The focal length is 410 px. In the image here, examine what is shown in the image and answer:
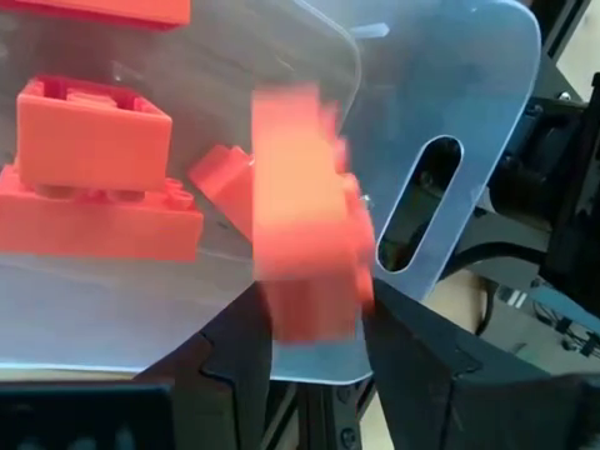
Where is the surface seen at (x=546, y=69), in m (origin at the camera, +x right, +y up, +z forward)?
(0.133, 0.084, 0.224)

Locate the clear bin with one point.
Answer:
(444, 75)

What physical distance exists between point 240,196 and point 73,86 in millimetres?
70

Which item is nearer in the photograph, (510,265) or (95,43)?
(95,43)

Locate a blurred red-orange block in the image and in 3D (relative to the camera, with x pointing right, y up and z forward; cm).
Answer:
[305, 238], at (0.1, -0.3, 9.3)

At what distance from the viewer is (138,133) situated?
109 mm

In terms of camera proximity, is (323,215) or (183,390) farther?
(323,215)

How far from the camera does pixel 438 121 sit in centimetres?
17.3

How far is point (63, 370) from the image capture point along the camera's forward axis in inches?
7.04

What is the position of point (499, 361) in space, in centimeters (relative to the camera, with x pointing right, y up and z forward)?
(3.1, -2.1, 6.4)

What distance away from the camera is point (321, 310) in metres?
0.094

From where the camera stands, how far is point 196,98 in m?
0.167

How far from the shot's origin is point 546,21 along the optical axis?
23.5cm

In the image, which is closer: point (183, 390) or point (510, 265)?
point (183, 390)

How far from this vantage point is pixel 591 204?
0.136 m

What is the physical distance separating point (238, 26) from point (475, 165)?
0.110 metres

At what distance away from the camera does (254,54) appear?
173 mm

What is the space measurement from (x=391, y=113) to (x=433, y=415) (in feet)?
0.511

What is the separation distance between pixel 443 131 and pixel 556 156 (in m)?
0.042
